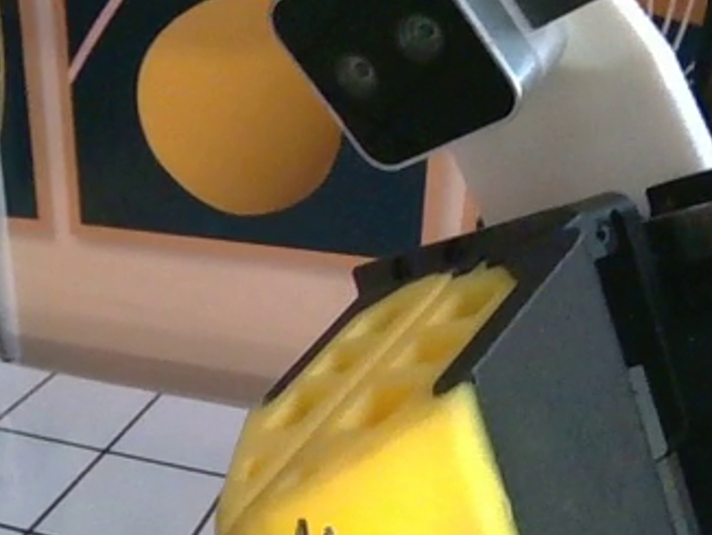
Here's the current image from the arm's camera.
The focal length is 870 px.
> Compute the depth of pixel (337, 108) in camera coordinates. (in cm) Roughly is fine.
I'd say 18 cm.
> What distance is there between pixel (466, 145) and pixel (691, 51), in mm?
Around 490 mm, point to point.
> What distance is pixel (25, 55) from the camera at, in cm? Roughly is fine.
That's 73 cm.
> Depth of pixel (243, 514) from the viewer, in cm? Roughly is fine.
Depth: 12 cm.
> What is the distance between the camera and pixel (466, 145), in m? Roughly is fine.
Looks like 0.19 m.
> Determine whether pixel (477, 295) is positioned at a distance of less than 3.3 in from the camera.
nope
